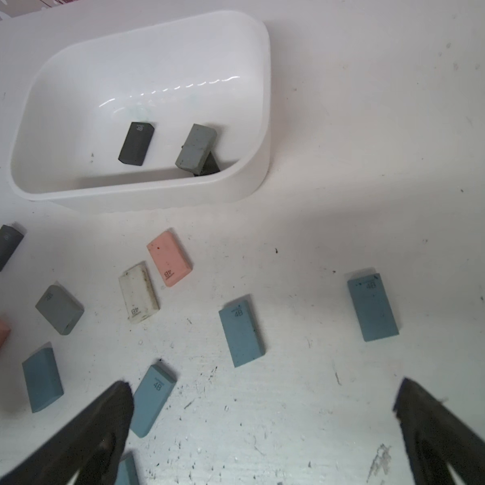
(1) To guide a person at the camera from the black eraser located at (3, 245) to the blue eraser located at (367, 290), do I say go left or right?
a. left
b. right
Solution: b. right
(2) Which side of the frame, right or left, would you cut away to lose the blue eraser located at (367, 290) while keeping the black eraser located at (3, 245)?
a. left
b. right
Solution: b. right
